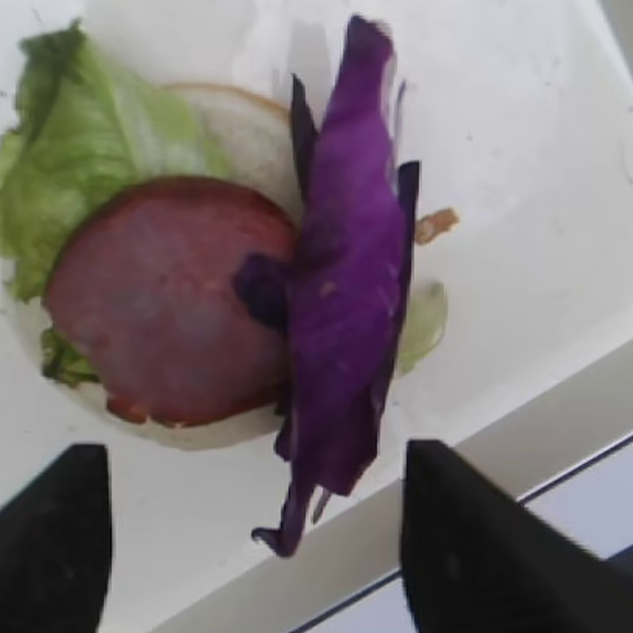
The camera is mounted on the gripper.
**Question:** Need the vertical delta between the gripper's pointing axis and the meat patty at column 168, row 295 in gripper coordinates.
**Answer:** 0.6 in up

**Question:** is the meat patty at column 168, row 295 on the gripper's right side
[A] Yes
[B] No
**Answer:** [B]

